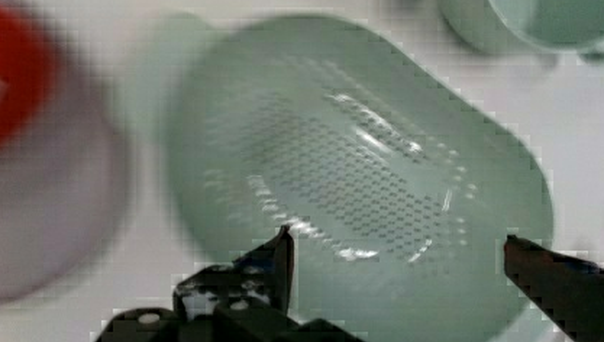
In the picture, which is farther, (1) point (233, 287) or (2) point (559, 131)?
(2) point (559, 131)

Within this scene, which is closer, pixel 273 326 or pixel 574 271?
pixel 273 326

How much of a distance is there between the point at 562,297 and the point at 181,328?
0.375 feet

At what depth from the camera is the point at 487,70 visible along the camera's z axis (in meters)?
0.330

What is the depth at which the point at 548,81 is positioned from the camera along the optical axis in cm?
32.2

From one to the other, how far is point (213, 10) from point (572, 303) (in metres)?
0.320

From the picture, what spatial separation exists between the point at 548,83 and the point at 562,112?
23 millimetres

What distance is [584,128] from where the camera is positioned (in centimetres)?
31.8

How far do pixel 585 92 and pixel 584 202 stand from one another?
0.260 ft

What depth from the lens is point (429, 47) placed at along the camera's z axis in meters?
0.340

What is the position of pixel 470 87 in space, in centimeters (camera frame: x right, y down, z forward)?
(12.6, -6.2, 33.4)

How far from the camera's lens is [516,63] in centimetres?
32.6

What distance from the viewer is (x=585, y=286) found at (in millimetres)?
128

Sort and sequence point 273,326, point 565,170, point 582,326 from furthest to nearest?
point 565,170, point 582,326, point 273,326

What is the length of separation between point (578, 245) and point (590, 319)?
8.80 inches

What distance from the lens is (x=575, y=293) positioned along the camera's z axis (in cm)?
13.2

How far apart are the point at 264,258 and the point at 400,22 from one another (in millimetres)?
268

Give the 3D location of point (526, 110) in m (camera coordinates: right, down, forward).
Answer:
(0.164, -0.044, 0.324)

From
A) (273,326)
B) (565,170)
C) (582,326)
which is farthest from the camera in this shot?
(565,170)

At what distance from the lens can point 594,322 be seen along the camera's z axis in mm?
123

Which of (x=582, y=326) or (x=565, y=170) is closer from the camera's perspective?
(x=582, y=326)

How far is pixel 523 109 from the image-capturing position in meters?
0.325

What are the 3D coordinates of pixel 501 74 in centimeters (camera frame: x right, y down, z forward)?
(14.8, -7.1, 32.8)
